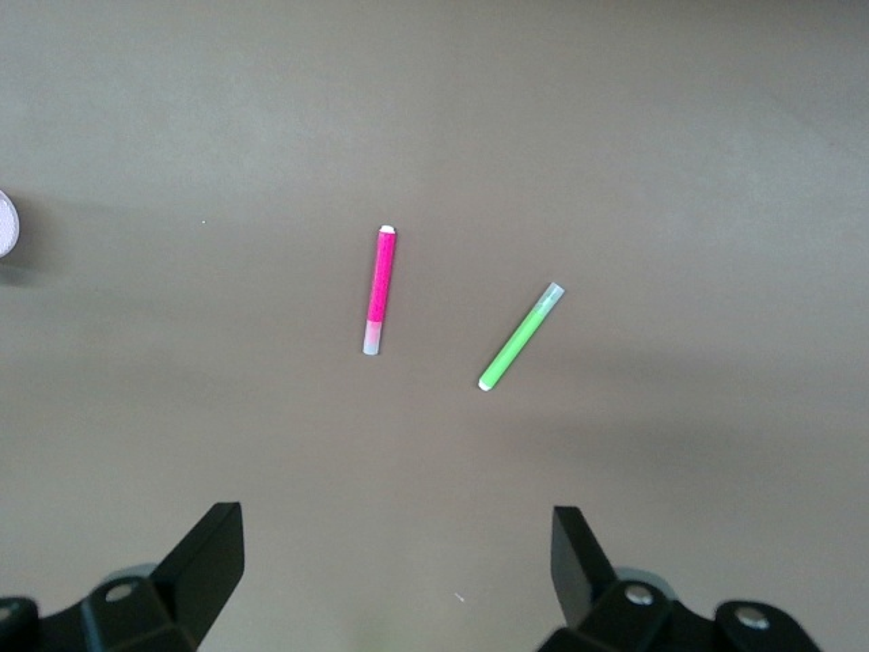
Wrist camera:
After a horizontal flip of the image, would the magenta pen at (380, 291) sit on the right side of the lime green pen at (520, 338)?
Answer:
yes
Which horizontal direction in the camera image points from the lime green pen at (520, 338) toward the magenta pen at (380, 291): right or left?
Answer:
left
